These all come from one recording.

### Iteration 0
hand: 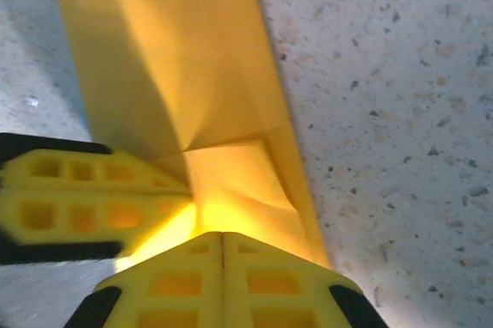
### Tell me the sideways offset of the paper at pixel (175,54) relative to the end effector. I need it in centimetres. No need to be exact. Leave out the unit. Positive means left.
2


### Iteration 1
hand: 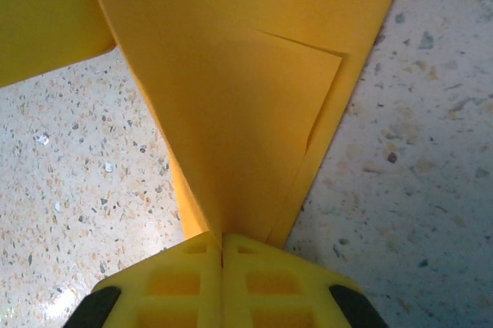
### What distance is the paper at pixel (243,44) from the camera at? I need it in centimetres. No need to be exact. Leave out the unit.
9

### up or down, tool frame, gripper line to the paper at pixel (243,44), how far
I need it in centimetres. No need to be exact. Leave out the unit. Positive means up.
5


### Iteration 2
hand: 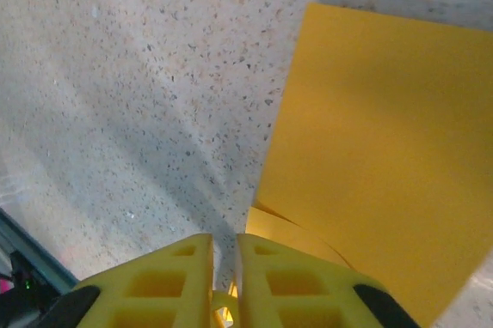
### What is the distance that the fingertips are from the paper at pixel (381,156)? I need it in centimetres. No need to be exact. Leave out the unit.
8


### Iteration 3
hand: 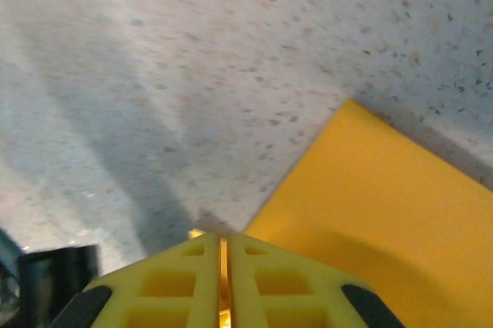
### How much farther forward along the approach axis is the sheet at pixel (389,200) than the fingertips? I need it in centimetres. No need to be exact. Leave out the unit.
4

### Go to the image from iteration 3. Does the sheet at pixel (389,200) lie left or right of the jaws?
right

